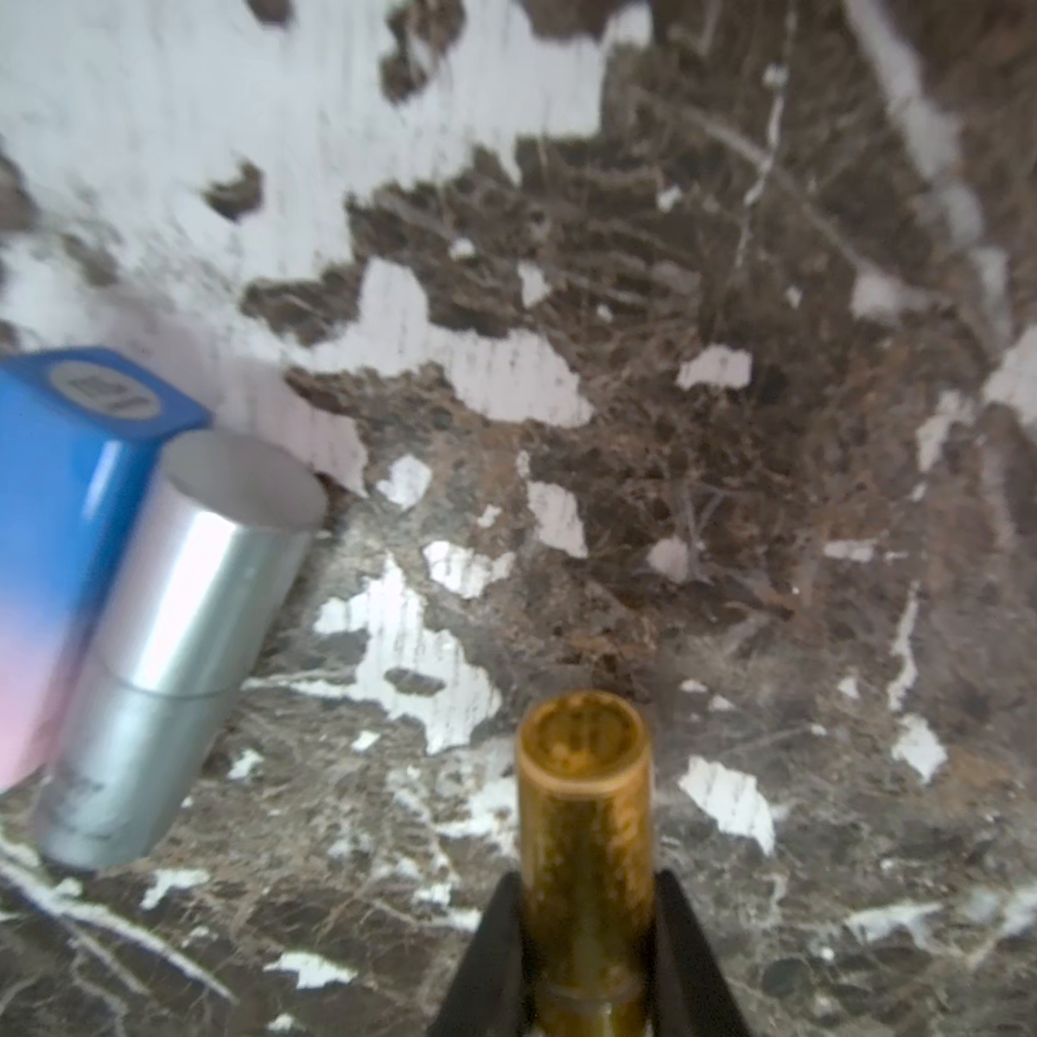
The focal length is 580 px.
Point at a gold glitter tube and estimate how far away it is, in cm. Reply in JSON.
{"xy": [581, 743], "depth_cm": 7.8}
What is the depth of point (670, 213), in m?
0.08
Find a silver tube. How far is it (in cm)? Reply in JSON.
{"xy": [229, 520], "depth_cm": 8.0}
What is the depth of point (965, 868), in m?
0.12
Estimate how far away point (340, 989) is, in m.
0.14
